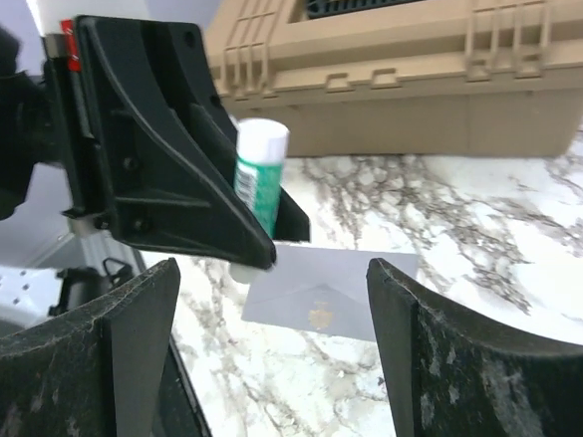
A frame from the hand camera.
Guess how far the spot at (8, 26) is from the lens. (in cm) Answer: 51.8
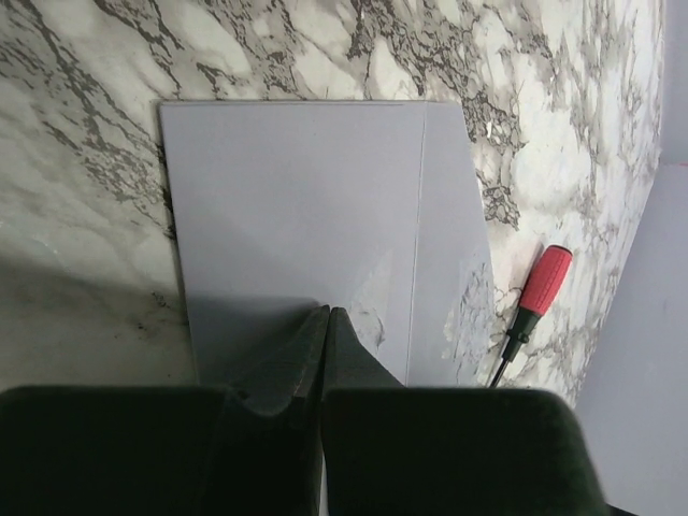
Guess how far the spot at (111, 240) is from the lens. (in cm) Answer: 9.5
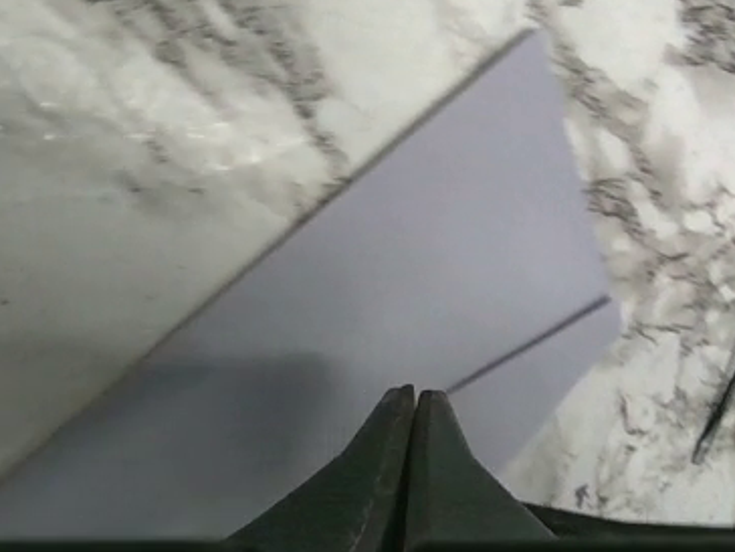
Guess how far the spot at (465, 387) is from the lens. (in cm) Answer: 21.9
